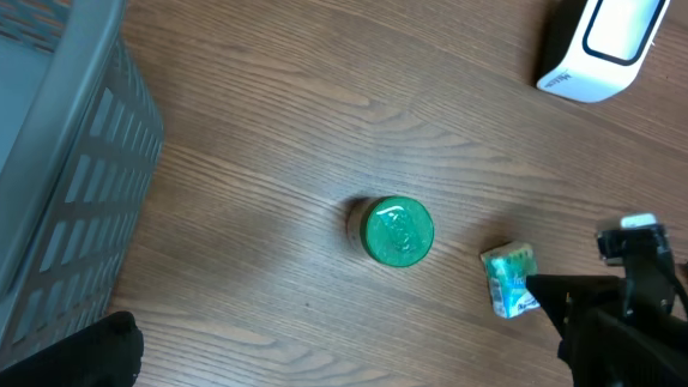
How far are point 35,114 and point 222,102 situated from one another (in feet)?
0.912

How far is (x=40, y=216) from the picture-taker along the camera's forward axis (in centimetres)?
14.9

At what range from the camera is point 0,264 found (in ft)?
0.450

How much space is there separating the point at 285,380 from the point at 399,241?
20.3 centimetres

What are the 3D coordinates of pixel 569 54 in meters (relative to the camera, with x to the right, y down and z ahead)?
(0.243, -0.150, 0.426)

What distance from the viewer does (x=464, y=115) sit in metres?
0.465

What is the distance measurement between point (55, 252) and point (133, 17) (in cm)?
30.7

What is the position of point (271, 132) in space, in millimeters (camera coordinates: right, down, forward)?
(-79, -66, 421)

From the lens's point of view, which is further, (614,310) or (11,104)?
(11,104)

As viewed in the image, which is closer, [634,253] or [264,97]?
[634,253]

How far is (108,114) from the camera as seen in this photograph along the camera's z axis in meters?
0.204

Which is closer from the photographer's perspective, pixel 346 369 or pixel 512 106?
pixel 346 369

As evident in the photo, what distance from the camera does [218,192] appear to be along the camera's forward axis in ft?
1.337

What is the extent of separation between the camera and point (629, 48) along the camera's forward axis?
1.406 feet

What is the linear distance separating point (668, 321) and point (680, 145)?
1.110 feet

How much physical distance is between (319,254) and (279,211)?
0.209ft

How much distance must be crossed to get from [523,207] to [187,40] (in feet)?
1.401

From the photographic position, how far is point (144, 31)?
400 millimetres

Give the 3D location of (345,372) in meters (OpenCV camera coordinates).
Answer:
(0.002, 0.197, 0.425)

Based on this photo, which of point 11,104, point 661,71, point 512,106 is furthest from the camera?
point 661,71

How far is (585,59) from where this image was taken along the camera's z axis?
42.6cm

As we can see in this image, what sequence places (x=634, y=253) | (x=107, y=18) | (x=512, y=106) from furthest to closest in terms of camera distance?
(x=512, y=106) → (x=634, y=253) → (x=107, y=18)

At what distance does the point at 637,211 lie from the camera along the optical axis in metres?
0.504
